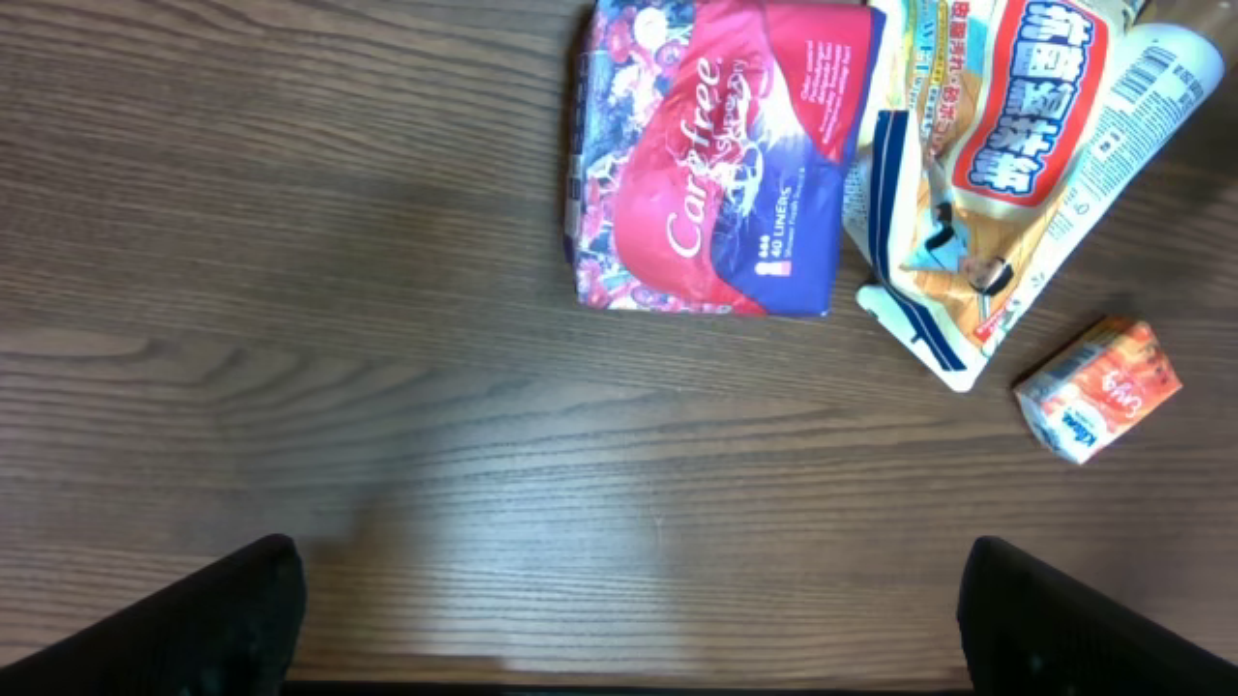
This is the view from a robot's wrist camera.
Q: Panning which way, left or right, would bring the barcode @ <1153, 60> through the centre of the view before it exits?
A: Right.
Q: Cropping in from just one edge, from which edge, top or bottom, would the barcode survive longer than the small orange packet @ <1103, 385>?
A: Bottom.
